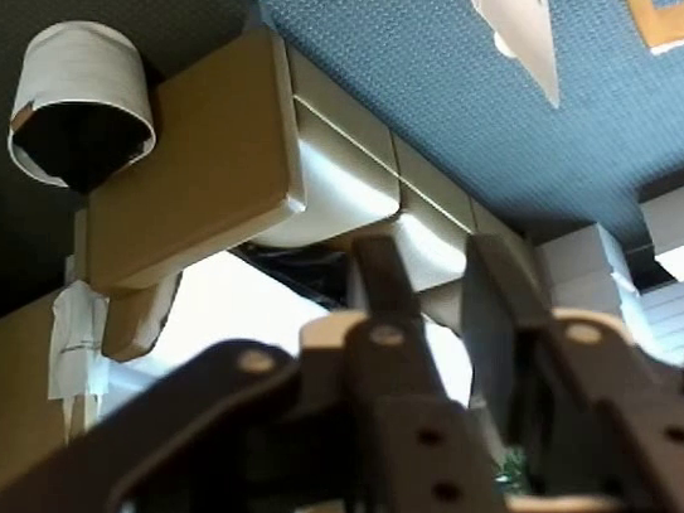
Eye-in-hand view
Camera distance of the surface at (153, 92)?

265.7 cm.

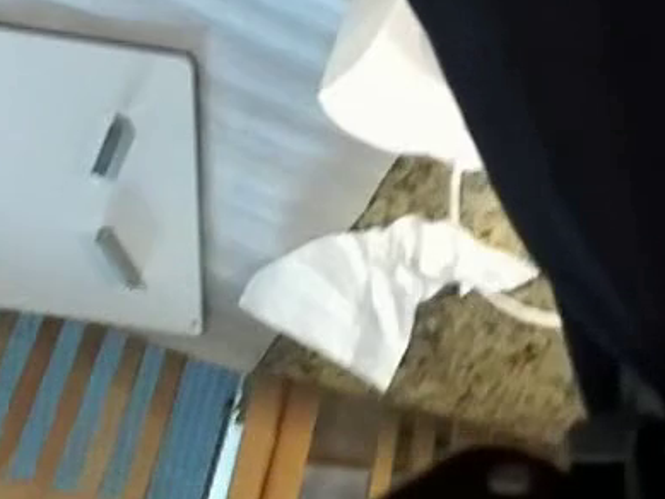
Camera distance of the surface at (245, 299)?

106.8 cm.

